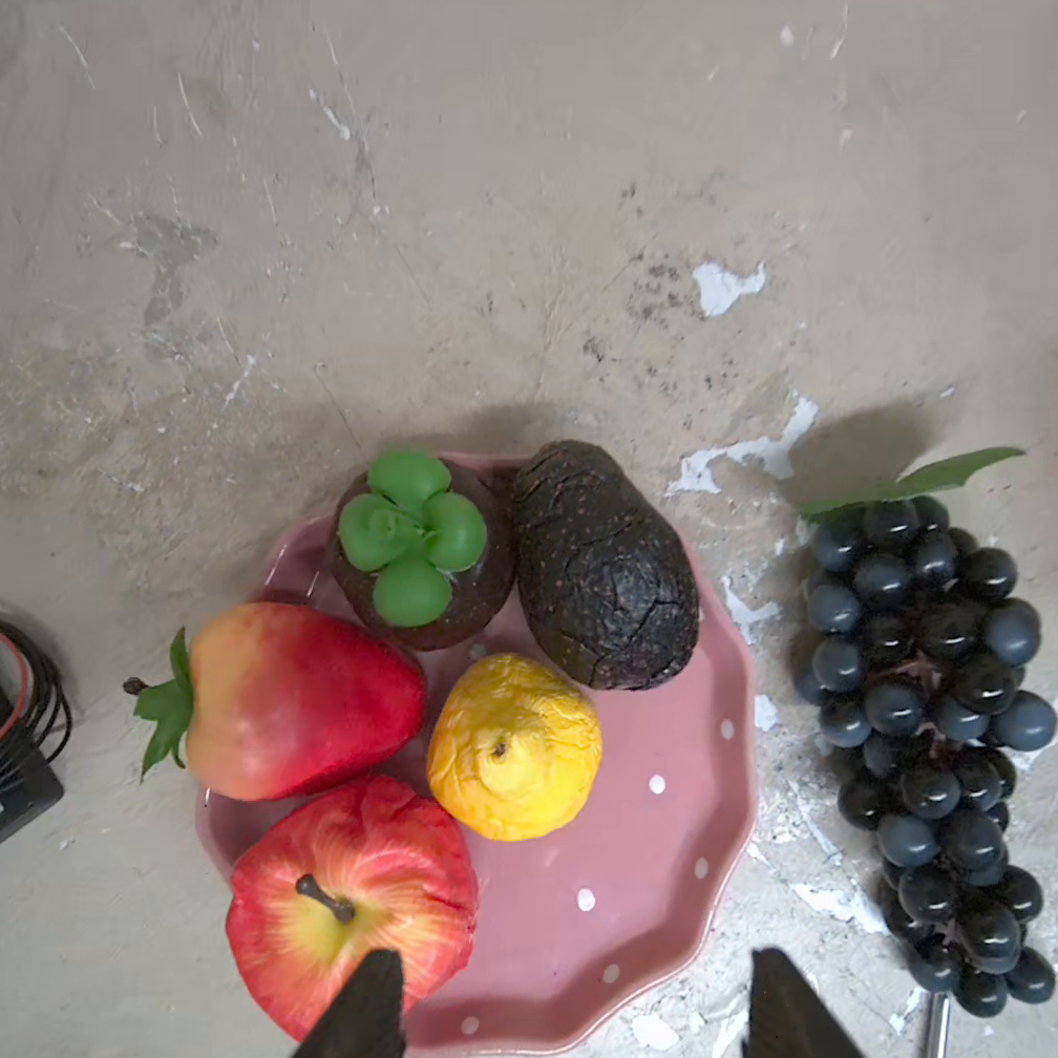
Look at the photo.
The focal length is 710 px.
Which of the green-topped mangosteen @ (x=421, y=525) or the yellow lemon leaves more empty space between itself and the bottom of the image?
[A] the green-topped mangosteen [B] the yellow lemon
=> [A]
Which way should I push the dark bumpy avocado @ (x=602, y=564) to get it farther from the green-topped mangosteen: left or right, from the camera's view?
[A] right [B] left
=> [A]
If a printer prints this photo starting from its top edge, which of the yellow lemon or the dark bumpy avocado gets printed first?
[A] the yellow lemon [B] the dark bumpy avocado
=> [B]
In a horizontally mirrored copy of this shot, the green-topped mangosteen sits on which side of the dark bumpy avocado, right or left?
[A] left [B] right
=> [B]
